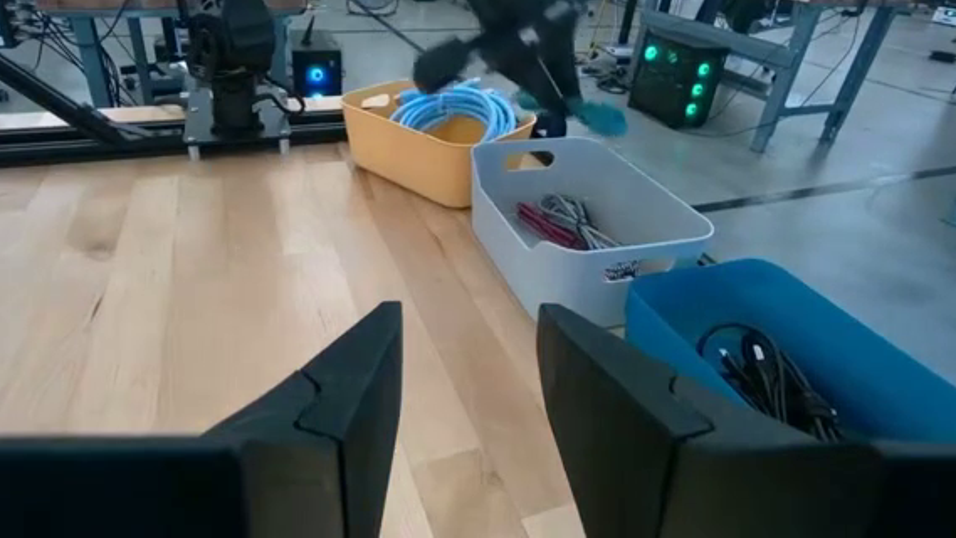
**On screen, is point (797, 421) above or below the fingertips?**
Below.

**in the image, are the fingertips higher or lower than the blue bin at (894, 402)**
Higher.

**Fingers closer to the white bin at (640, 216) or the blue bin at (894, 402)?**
The blue bin.

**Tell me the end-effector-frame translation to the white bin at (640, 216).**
0.178 m to the right, 0.098 m down, 0.355 m forward.

